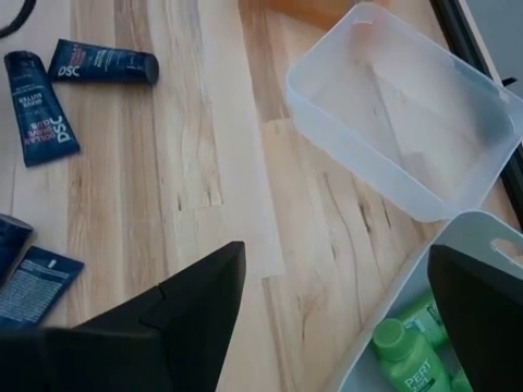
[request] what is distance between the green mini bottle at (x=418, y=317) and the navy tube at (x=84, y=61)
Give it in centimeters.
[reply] 37.8 centimeters
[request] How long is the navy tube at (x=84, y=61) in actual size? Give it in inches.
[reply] 4.0 inches
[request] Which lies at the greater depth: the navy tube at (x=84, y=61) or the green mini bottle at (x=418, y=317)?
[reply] the navy tube
